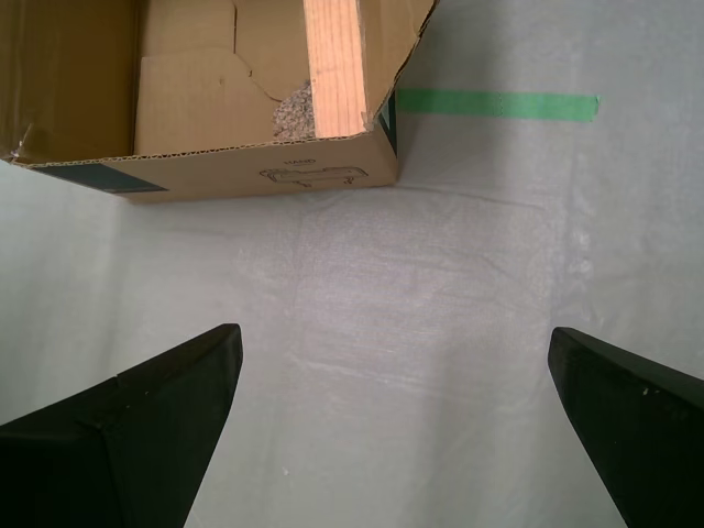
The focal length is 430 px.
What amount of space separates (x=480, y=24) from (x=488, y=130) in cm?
8.2

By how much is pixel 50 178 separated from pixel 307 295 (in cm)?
27.3

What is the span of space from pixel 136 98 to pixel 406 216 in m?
0.26

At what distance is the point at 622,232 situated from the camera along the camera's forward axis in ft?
0.92

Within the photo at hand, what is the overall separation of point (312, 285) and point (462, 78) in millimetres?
189

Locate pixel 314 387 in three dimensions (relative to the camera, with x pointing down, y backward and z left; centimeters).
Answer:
(8.9, -31.4, 3.4)

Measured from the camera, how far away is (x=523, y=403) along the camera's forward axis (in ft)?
0.92

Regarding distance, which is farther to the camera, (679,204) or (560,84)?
(560,84)

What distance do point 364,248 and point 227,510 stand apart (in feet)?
0.73

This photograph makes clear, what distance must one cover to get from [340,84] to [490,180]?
0.403 feet

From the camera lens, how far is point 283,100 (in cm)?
33.7

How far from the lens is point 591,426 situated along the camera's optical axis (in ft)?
0.30

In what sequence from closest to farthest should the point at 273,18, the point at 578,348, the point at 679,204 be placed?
the point at 578,348 → the point at 679,204 → the point at 273,18

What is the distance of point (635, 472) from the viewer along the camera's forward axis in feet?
0.26

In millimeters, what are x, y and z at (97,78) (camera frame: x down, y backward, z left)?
(-146, -330, 205)

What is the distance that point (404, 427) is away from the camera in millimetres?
296

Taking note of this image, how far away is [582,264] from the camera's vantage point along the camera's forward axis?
11.11 inches

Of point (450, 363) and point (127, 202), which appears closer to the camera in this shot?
point (450, 363)

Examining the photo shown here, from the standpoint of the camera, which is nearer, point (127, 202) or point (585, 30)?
point (585, 30)

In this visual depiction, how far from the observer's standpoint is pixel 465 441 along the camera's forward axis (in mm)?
287

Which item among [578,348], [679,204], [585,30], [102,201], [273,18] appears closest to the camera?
[578,348]

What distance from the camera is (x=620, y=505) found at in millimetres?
83

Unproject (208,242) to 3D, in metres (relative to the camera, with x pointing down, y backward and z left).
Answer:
(-0.019, -0.345, 0.123)
